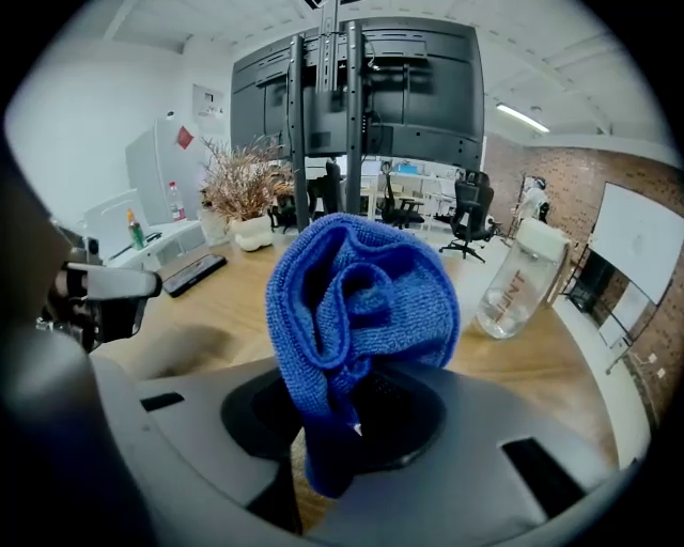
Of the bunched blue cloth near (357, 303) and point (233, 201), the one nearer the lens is the bunched blue cloth near (357, 303).
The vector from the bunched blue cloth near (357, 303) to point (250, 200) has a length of 14 inches.
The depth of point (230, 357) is 6 inches.
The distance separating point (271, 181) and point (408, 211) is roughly 80 inches.
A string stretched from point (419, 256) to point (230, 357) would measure 8 inches.
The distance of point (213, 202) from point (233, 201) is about 2 inches.
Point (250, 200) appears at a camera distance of 12 inches.
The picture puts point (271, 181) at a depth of 13 inches.
